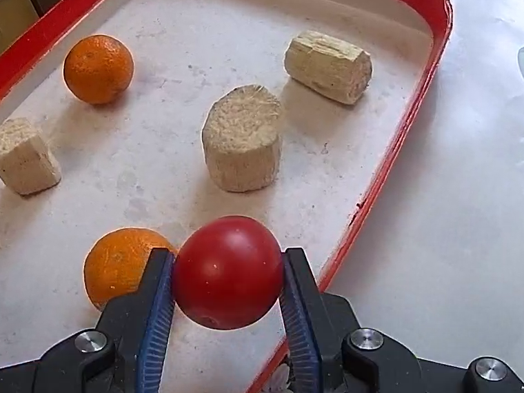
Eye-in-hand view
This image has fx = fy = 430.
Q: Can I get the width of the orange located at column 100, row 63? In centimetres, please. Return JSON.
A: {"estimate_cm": 3.5}
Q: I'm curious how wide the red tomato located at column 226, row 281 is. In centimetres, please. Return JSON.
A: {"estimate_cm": 2.9}
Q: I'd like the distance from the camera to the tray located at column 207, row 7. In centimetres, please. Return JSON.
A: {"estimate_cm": 25.4}
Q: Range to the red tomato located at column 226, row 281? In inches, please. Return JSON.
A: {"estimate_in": 4.0}
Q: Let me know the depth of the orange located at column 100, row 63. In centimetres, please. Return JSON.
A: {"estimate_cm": 19.8}
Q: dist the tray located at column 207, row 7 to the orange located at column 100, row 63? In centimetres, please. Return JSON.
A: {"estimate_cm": 8.8}
